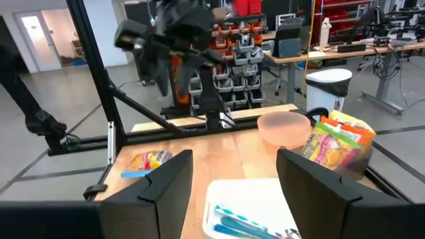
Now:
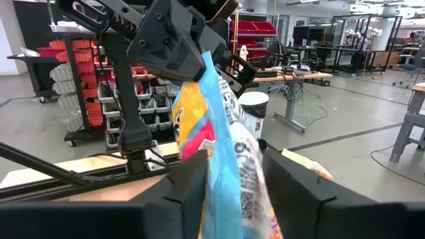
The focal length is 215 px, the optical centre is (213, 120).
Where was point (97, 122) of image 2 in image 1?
[184, 100]
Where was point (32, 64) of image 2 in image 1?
[137, 54]
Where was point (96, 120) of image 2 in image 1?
[183, 98]
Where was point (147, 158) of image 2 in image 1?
[221, 118]
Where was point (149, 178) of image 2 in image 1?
[222, 133]
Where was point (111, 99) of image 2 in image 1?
[195, 79]
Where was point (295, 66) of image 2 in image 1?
[393, 36]
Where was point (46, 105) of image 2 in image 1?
[147, 87]
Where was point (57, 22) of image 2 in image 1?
[155, 17]
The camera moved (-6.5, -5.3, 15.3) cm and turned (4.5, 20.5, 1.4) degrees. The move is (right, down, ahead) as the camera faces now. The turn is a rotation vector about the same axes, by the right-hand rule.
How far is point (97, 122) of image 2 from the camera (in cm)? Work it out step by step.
Match in image 1: (184, 100)
Lens distortion: small
With the camera's turn undone = (184, 100) rotated by (-4.5, -20.5, -1.4) degrees = (98, 118)
Parallax in y = 118 − 122 = -4 px, too small to triangulate
Depth by eye ≈ 245.5 cm
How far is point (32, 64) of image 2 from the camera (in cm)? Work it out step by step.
Match in image 1: (137, 54)
Lens distortion: small
With the camera's turn undone = (137, 54) rotated by (-4.5, -20.5, -1.4) degrees = (34, 63)
Parallax in x = 34 − 32 = 2 px, too small to triangulate
Depth by eye ≈ 339.1 cm
